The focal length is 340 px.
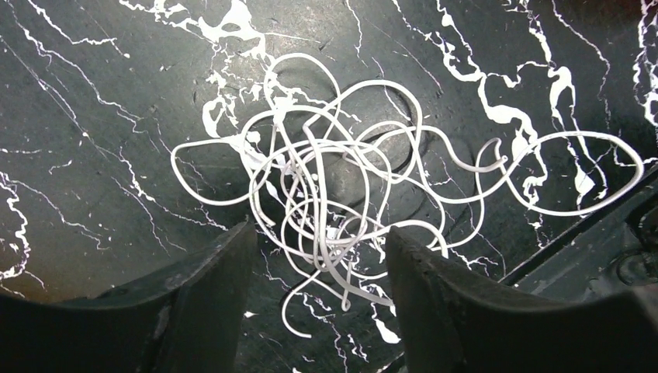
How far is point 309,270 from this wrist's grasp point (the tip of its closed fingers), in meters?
0.075

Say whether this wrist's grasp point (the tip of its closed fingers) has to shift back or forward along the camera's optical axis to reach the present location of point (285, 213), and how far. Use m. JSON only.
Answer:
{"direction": "forward", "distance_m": 0.056}

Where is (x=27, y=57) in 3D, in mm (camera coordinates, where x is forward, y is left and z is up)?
(167, 148, 66)

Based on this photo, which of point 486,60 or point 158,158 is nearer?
point 158,158

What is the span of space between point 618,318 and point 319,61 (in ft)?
0.599

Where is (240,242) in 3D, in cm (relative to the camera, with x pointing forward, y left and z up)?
(12.0, 2.9, -1.9)

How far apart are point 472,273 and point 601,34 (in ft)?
0.756

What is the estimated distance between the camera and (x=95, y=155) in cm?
18.1

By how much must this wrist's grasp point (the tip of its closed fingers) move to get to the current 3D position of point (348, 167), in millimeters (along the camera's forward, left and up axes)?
(58, -18, 31)

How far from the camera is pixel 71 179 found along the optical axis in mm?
181

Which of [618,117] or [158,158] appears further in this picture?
[618,117]

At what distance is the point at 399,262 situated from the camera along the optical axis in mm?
116

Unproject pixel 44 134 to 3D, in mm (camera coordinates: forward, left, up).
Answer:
(175, 147, 29)

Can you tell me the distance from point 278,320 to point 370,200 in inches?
3.88

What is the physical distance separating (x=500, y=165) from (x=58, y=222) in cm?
27.3

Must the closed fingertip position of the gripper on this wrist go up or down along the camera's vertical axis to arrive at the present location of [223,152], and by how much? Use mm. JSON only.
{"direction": "up", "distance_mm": 39}

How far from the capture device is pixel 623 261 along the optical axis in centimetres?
26.4

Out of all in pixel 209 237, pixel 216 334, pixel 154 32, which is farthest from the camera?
pixel 209 237

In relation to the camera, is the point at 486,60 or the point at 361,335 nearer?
the point at 486,60

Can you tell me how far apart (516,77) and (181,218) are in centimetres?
22.7

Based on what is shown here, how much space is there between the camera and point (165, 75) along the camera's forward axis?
179 millimetres

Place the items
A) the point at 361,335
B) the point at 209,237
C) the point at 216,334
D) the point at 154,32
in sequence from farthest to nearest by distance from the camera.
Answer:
the point at 361,335 → the point at 209,237 → the point at 154,32 → the point at 216,334

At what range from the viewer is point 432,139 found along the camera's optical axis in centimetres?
21.3

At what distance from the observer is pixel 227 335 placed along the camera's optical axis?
4.05 inches

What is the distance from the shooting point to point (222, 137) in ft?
0.625

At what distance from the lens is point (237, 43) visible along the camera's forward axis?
0.182 m
